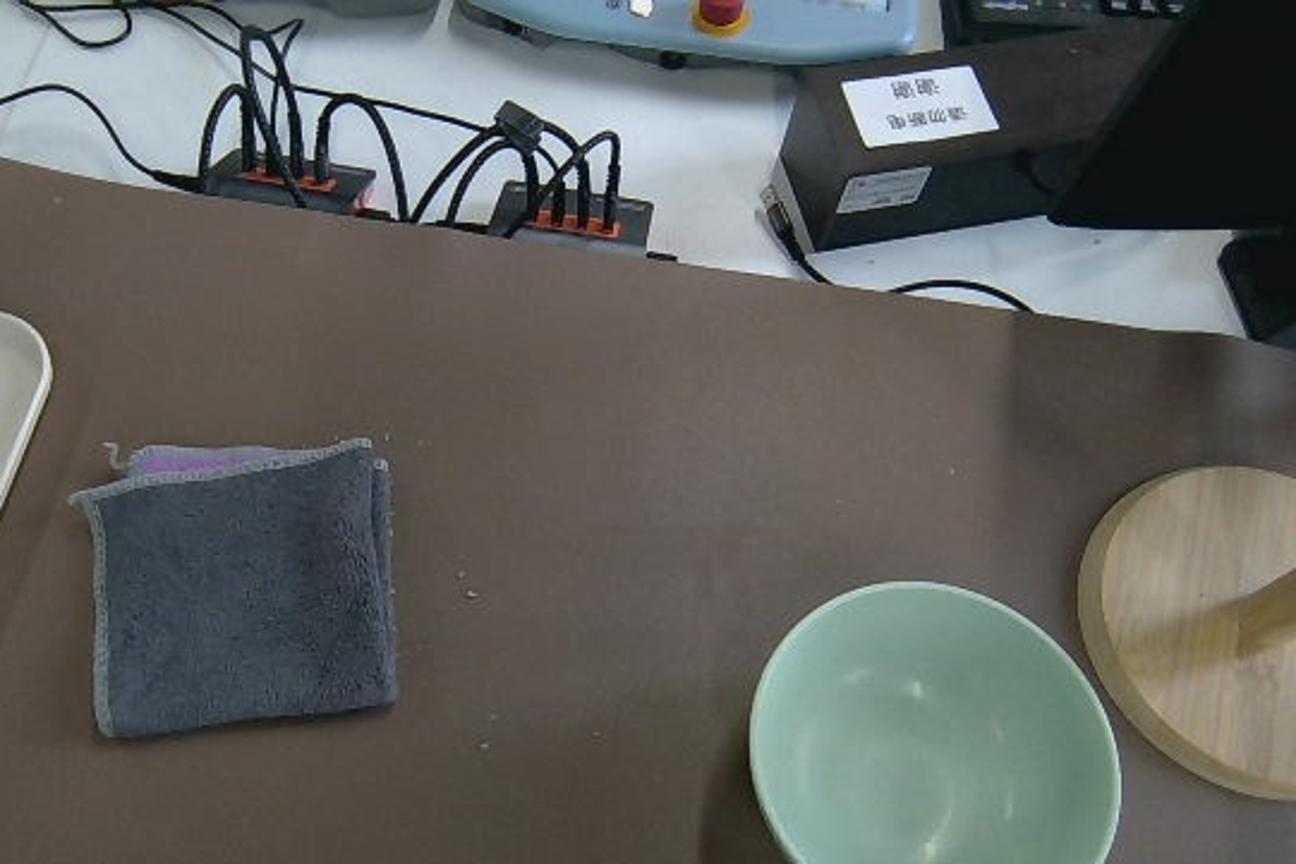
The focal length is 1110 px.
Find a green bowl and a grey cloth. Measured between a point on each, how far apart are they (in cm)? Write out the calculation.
Green bowl: at (937, 767), depth ≈ 44.6 cm
Grey cloth: at (238, 556), depth ≈ 48.0 cm
Gap in the image plane ≈ 30.3 cm
Depth gap = 48.0 − 44.6 = 3.4 cm
Distance = √(gap in the image plane² + depth gap²) = √(30.3² + 3.4²) = 30.5 cm
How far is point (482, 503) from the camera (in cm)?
50.1
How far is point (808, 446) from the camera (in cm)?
51.4
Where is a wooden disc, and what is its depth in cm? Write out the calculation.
Location: (1196, 539)
Opposite edges: (1187, 472), (1187, 767)
Size in the image = 767 − 472 = 295 px
Real size ≈ 13.4 cm
Distance from the camera = focal length × real size / size in the image = 1110 × 13.4 / 295 = 50.4 cm
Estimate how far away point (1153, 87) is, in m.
0.457
